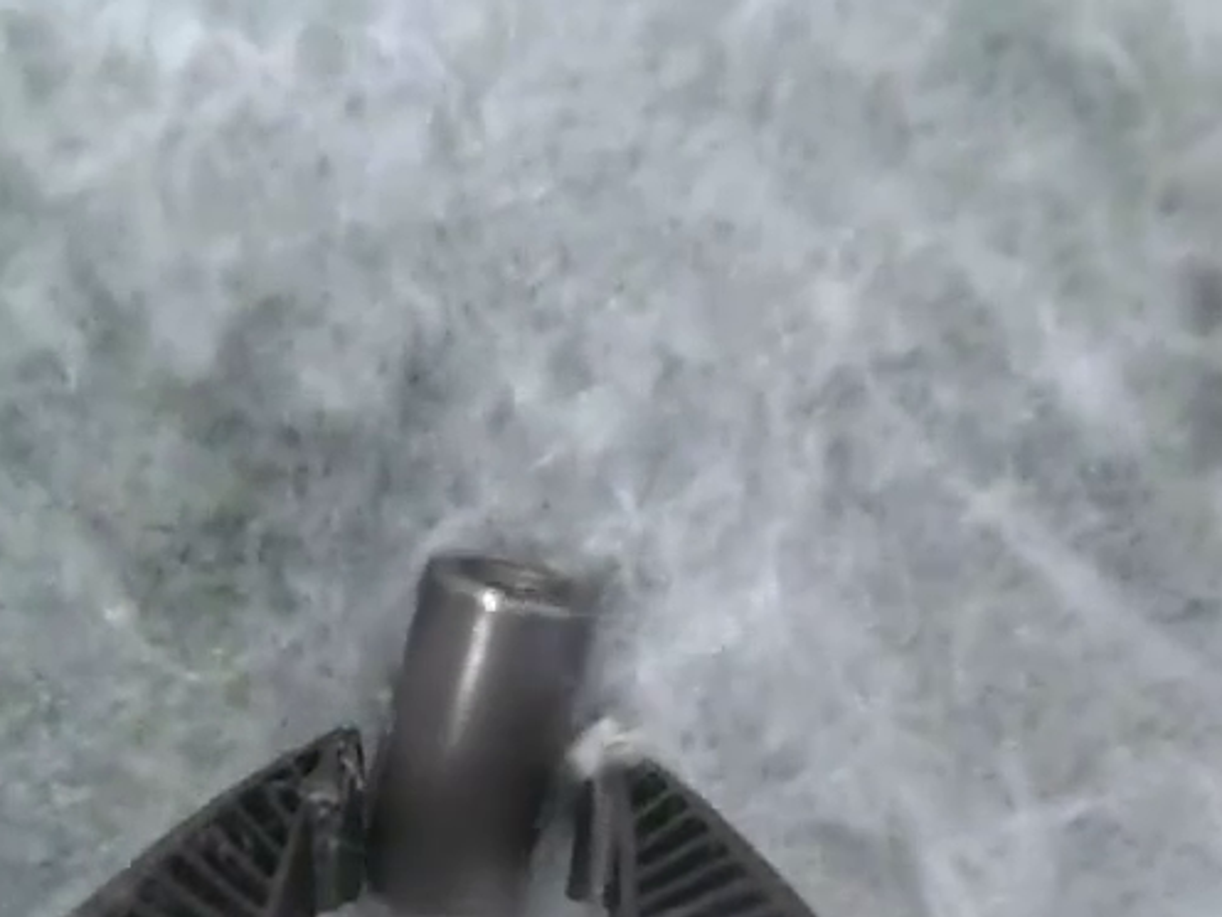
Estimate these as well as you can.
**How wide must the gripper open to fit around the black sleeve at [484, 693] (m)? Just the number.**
0.019

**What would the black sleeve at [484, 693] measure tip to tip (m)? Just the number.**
0.040

